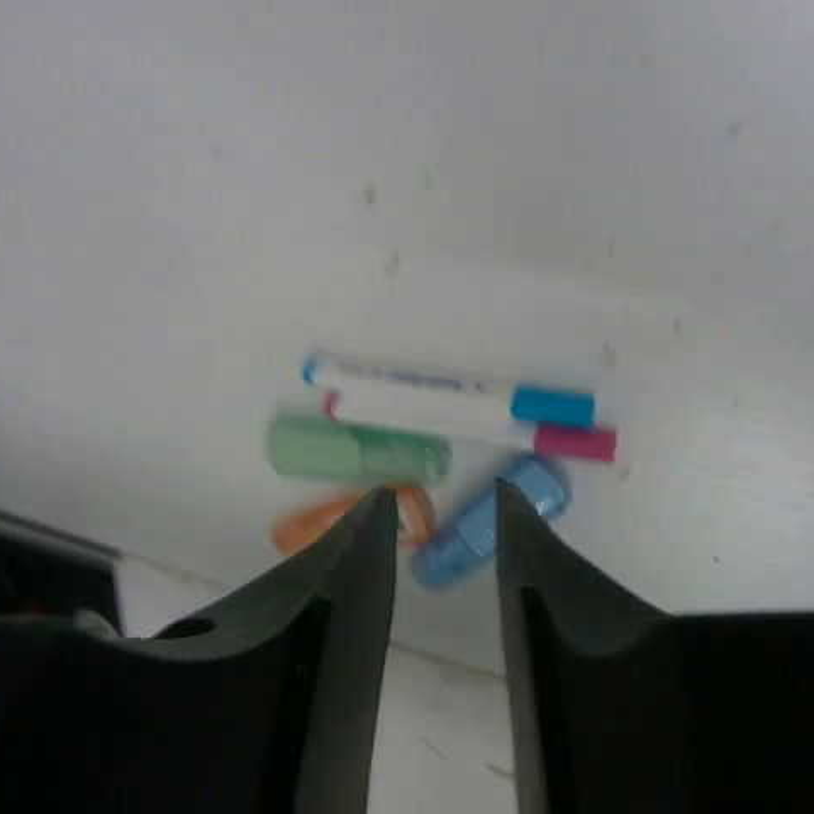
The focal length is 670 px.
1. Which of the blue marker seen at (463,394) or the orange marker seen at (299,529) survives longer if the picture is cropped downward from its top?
the orange marker
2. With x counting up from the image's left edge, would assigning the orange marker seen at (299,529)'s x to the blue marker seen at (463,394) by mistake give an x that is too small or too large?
too small
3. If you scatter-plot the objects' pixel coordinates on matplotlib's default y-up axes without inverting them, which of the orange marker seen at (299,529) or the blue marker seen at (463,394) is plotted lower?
the blue marker
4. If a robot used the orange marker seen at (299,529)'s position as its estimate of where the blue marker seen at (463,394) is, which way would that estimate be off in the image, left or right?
left
